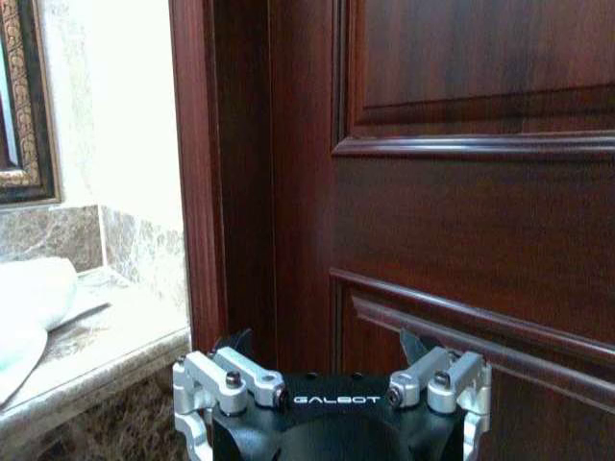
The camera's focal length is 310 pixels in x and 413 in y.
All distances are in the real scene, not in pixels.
The direct distance between the spot at (224, 179) and the spot at (83, 150) works out to 46.7 cm.
Seen from the camera, the spot at (24, 204) lies at a depth of 61.8 cm.
The depth of the spot at (268, 116) is 48.9 cm.
The spot at (83, 150) appears at a camera distance of 69.4 cm.
From the lens, the spot at (102, 89) is about 67.7 cm away.
